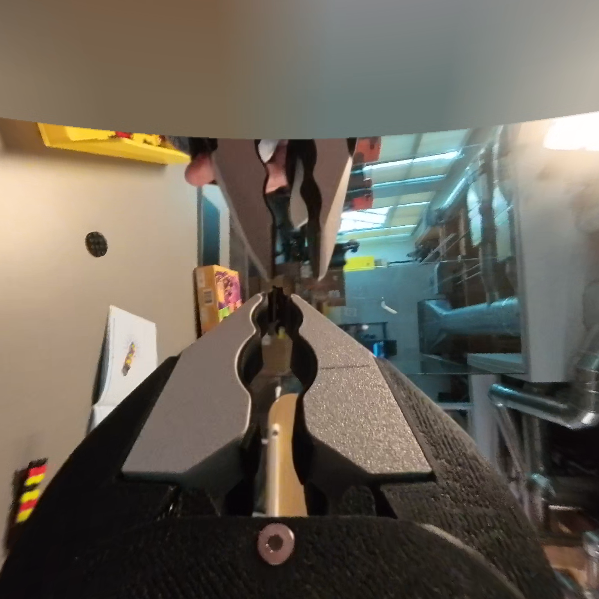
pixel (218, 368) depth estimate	0.09 m
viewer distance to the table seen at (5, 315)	0.28 m
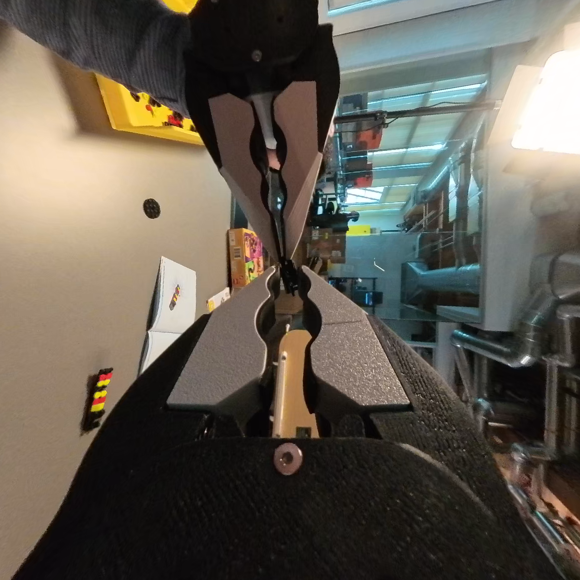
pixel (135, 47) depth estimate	0.18 m
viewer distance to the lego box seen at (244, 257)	0.66 m
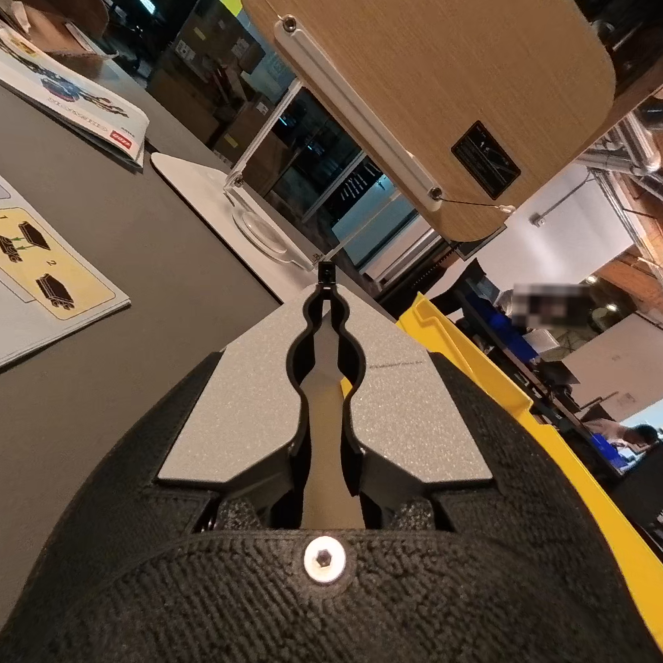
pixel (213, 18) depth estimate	3.02 m
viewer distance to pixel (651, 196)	3.91 m
